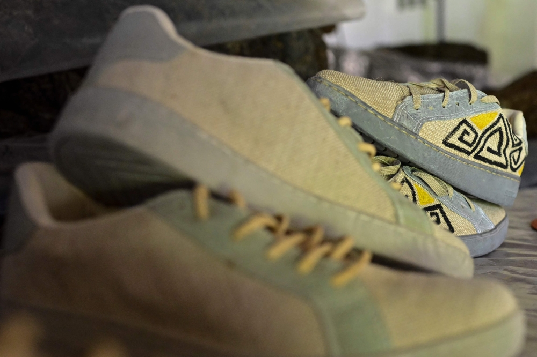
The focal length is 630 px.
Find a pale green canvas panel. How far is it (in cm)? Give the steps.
Position in the image: (312, 288)
Edge pixels: (162, 195), (390, 343)
Apparent span = sqrt((390 - 162)**2 + (343 - 195)**2) = 272 px
Real span ~ 16.9 cm
Depth = focal length * real span / apparent span = 630 * 16.9 / 272 = 39.1 cm
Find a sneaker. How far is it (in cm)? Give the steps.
Position in the image: (233, 141)
Edge pixels: (85, 80), (471, 260)
Apparent span = sqrt((471 - 85)**2 + (260 - 80)**2) = 426 px
Real span ~ 29.5 cm
Depth = focal length * real span / apparent span = 630 * 29.5 / 426 = 43.6 cm
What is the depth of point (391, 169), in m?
0.58
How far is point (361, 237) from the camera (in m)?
0.45
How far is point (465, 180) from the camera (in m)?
0.59
